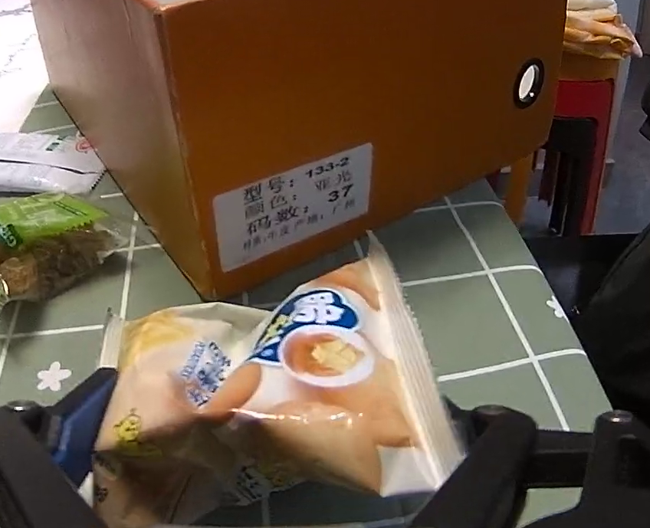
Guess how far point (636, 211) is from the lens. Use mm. I'd say 1475mm.
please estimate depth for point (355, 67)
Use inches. The depth is 7.7in.
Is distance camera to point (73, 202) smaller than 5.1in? No
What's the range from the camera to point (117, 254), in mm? It's 249mm away.
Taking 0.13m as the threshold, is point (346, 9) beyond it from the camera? Yes
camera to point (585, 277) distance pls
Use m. Roughly 0.699m from the viewpoint.
